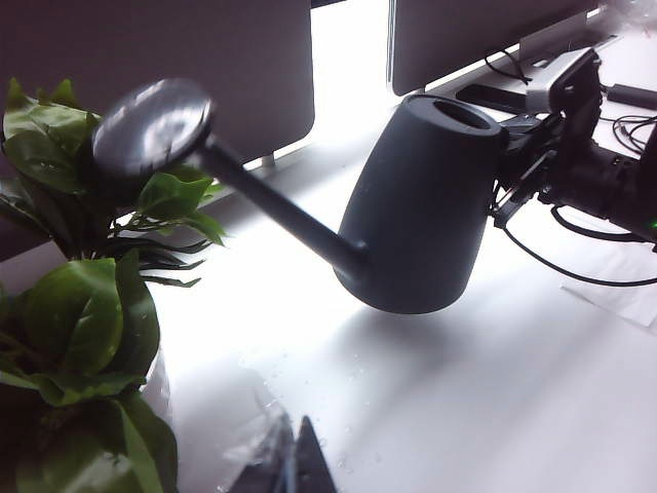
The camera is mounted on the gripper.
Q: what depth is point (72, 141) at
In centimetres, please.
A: about 30.9 cm
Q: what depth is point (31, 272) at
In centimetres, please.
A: about 54.6 cm
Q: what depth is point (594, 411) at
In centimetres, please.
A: about 41.9 cm
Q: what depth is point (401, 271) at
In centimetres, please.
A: about 41.4 cm
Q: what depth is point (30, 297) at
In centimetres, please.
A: about 21.7 cm
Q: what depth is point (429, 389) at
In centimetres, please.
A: about 43.9 cm
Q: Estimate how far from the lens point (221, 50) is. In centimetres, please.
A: about 60.8 cm
